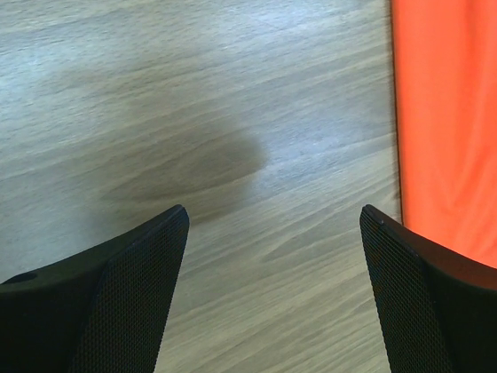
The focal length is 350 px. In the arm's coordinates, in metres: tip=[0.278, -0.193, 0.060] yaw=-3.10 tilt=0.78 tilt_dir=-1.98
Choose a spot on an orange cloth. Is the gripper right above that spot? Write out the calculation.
Orange cloth: at (482, 116)
Spot straight below the gripper: (240, 182)
Gap right in the image: about 0.182 m
Gap up in the image: about 0.031 m
Image right, in the arm's axes = (cos(yaw), sin(yaw)) = (cos(-3.10), sin(-3.10)) = (-0.999, -0.042)
Image up, in the arm's axes = (-sin(yaw), cos(yaw)) = (0.042, -0.999)
Move = gap right * image right + gap up * image up = 0.182 * (-0.999, -0.042) + 0.031 * (0.042, -0.999) = (-0.181, -0.039) m
Goal = tip + move = (0.278, -0.193) + (-0.181, -0.039) = (0.097, -0.232) m
Distance to move = sqrt((-0.181)^2 + (-0.039)^2) = 0.185 m
Lined up (within 0.02 m)? 0.185 >= 0.02, so no
